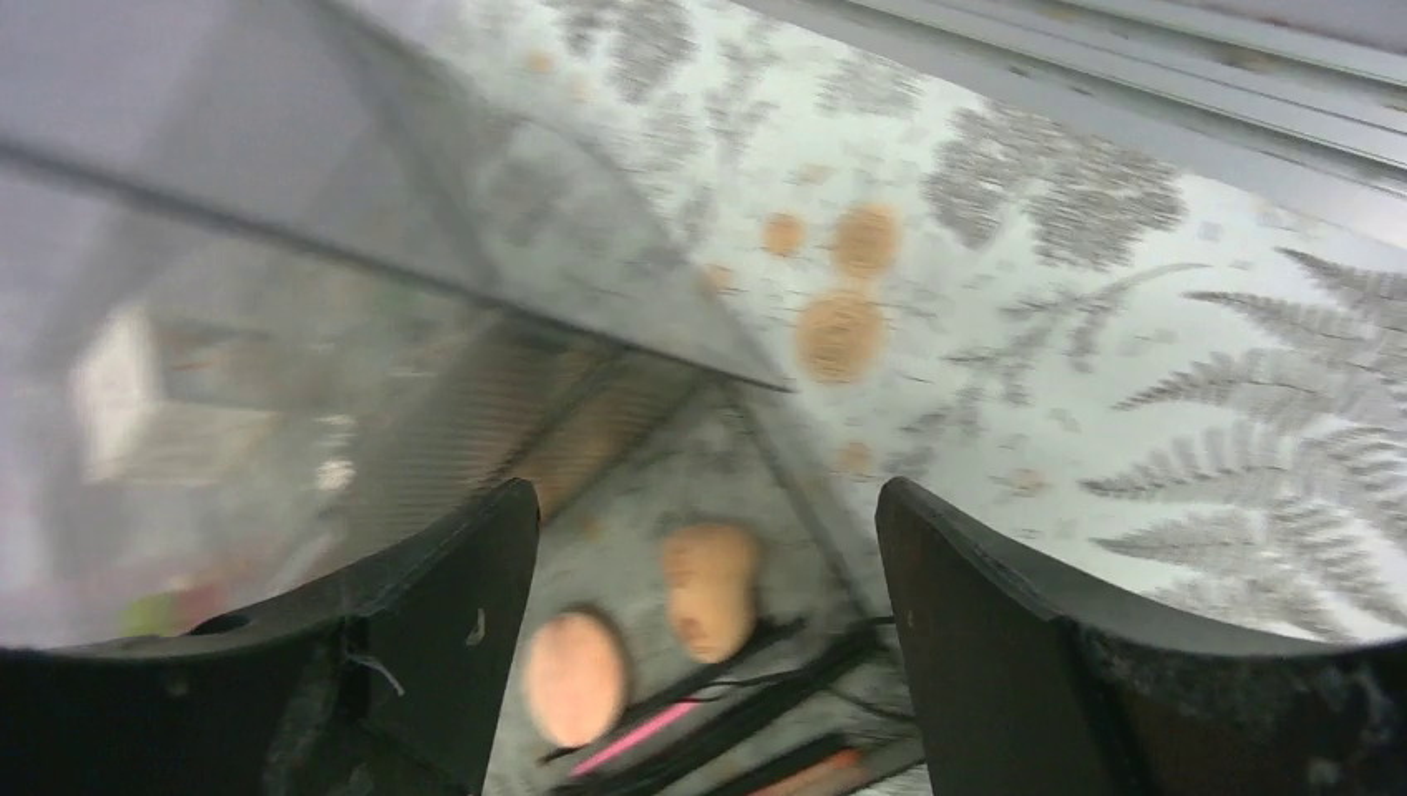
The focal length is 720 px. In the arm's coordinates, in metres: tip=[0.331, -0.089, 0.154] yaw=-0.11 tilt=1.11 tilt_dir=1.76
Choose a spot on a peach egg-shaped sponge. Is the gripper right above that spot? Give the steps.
Peach egg-shaped sponge: pixel (573, 670)
Spot straight below the gripper: (912, 502)
Offset right in the picture ≈ -0.153 m
Offset up in the picture ≈ -0.074 m
Picture right, in the arm's axes = (cos(yaw), sin(yaw)) = (cos(-0.11), sin(-0.11)) = (0.994, -0.110)
Picture up, in the arm's axes = (-sin(yaw), cos(yaw)) = (0.110, 0.994)
Move = offset right * picture right + offset up * picture up = -0.153 * (0.994, -0.110) + (-0.074) * (0.110, 0.994) = (-0.160, -0.057) m
Goal = tip + move = (0.331, -0.089) + (-0.160, -0.057) = (0.171, -0.146) m
Length of the move = sqrt((-0.160)^2 + (-0.057)^2) = 0.170 m
Lined up (within 0.02 m)? 0.170 >= 0.02, so no
